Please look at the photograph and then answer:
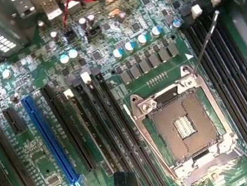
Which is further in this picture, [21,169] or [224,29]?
[224,29]

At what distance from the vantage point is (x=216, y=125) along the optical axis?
0.230 meters

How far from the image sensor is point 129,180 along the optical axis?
0.459 feet

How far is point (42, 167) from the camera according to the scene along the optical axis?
0.215m

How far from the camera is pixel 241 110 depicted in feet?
0.751

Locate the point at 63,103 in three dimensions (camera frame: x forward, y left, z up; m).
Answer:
(0.220, 0.058, -0.010)

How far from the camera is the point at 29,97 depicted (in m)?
0.210

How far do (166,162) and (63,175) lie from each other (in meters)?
0.101

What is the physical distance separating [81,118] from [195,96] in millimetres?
111

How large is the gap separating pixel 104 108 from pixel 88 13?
3.63 inches

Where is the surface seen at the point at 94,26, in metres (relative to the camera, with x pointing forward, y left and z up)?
(0.226, 0.028, 0.063)

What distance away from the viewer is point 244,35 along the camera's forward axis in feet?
0.774

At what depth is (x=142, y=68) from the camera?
0.221 m

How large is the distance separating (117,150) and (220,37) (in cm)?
14.6

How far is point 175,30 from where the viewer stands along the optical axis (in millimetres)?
233
